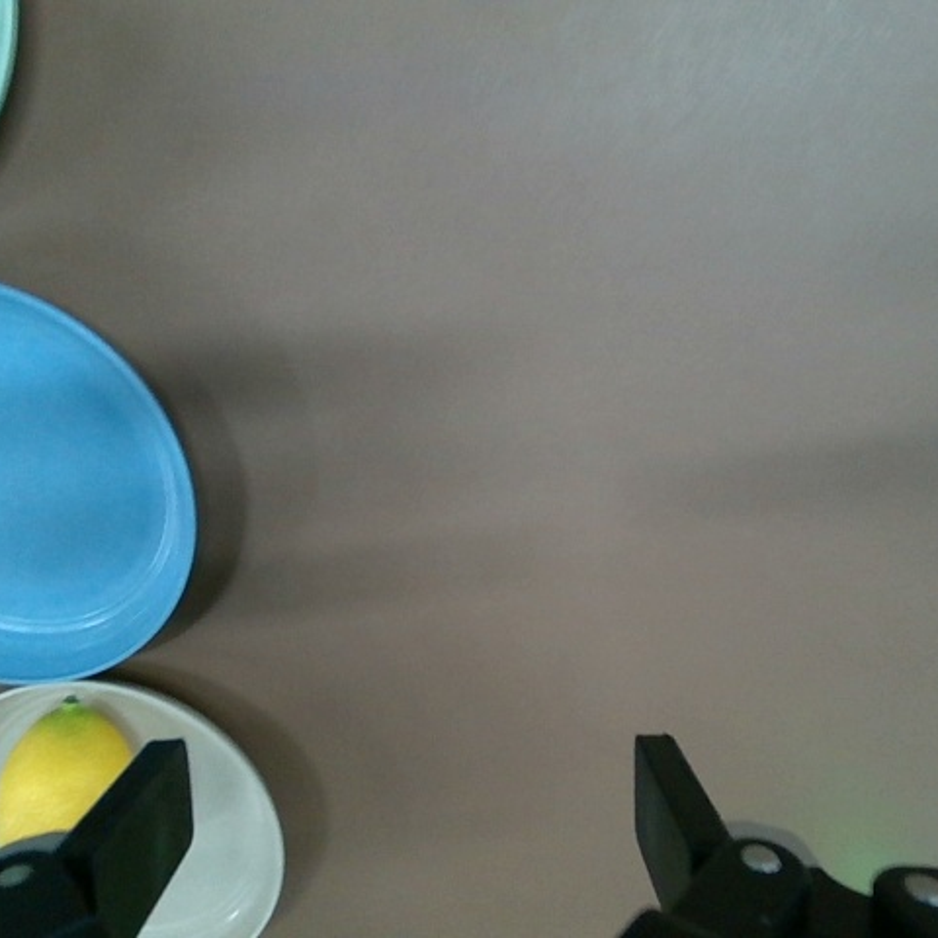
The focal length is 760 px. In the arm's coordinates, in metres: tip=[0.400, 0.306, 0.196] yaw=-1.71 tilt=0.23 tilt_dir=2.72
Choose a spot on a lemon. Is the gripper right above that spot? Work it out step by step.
Lemon: at (71, 757)
Where the gripper would land: (462, 463)
Error right in the image ≈ -0.190 m
Error up in the image ≈ -0.138 m
Image right, in the arm's axes = (cos(yaw), sin(yaw)) = (cos(-1.71), sin(-1.71)) = (-0.139, -0.990)
Image up, in the arm's axes = (-sin(yaw), cos(yaw)) = (0.990, -0.139)
Move = error right · image right + error up · image up = -0.190 · (-0.139, -0.990) + (-0.138) · (0.990, -0.139) = (-0.110, 0.207) m
Target = tip + move = (0.400, 0.306) + (-0.110, 0.207) = (0.290, 0.513) m
Distance to move = √((-0.110)² + 0.207²) = 0.234 m
Lined up (within 0.02 m)? 0.234 ≥ 0.02, so no
